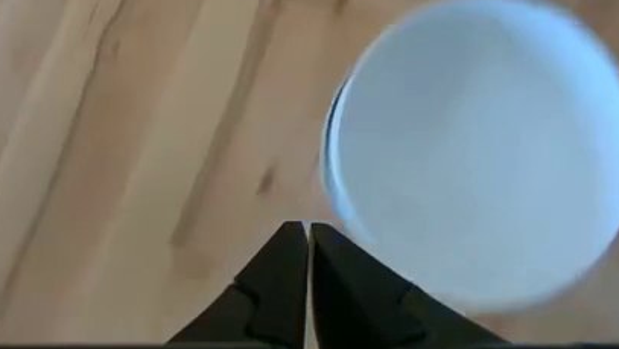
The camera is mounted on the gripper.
**Question:** distance camera the spot at column 330, row 339
**Answer:** 0.086m

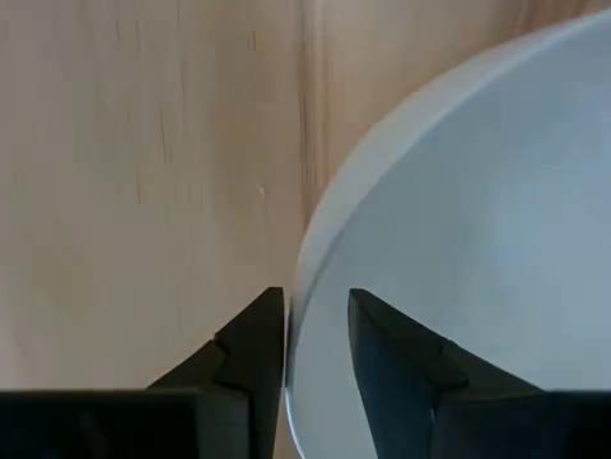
**Question:** distance camera the spot at column 465, row 145
**Answer:** 0.124m

